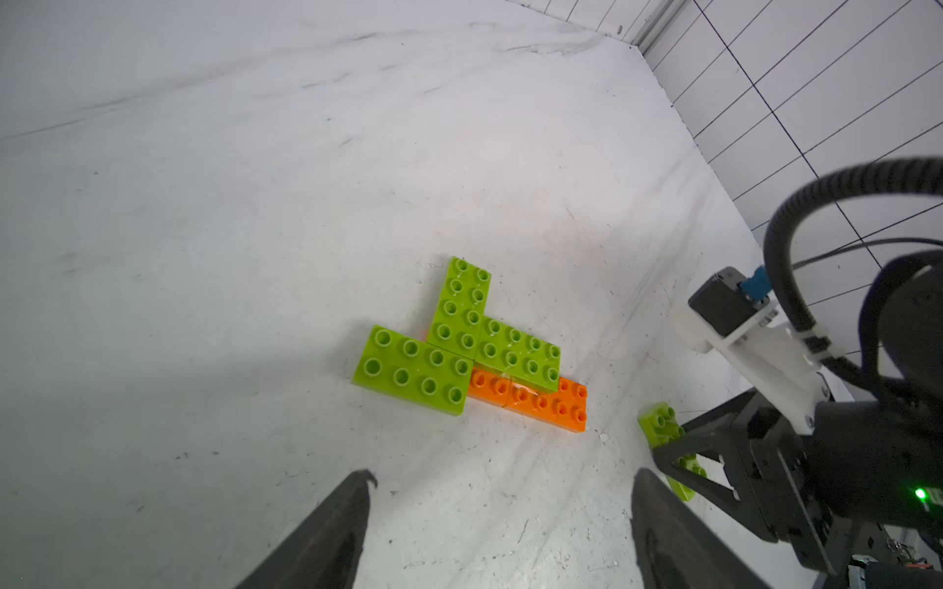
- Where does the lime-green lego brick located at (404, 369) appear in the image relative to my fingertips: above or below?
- In the image, the lime-green lego brick located at (404, 369) is above the fingertips.
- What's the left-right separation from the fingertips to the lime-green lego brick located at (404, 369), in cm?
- I'd say 4.3 centimeters to the left.
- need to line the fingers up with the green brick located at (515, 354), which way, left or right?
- I'm going with right.
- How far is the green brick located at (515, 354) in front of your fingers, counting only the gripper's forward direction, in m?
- Something like 0.114 meters.
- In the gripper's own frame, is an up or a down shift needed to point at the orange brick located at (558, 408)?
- The gripper should go down.
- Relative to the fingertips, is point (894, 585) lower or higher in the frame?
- In the frame, point (894, 585) appears lower than the fingertips.
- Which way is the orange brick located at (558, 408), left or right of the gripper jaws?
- Right, as far as I can tell.
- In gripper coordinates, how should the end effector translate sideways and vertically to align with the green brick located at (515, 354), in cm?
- The gripper should go 2.2 centimeters to the right and 4.2 centimeters down.
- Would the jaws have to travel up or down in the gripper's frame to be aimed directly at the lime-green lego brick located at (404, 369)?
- The gripper should go down.
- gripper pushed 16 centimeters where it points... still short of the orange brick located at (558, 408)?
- No.
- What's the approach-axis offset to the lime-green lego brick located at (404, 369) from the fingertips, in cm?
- Approx. 8.1 centimeters.
